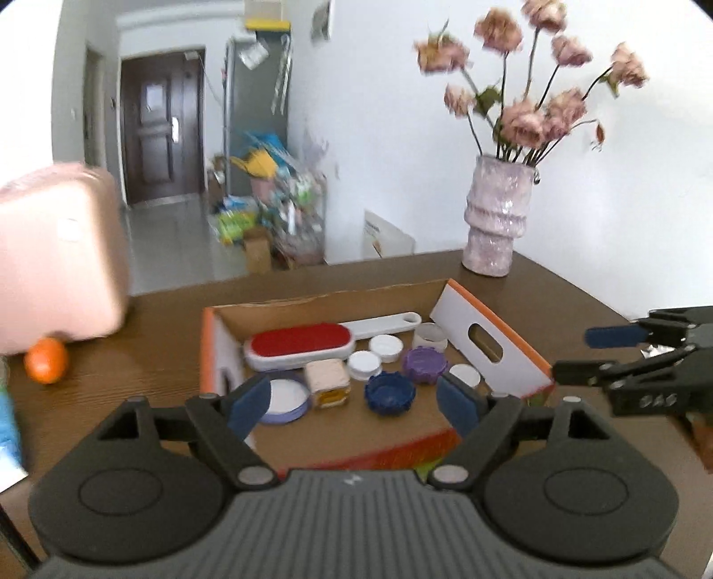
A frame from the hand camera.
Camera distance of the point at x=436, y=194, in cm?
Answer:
approx. 113.6 centimeters
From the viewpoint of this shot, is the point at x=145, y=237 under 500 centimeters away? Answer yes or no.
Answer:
yes
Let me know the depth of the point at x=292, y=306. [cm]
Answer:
approx. 40.2 centimeters
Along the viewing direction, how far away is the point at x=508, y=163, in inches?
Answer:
approx. 20.9 inches
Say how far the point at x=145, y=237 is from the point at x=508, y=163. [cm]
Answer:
approx. 332.5 centimeters
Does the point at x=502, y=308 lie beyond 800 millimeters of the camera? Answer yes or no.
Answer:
no
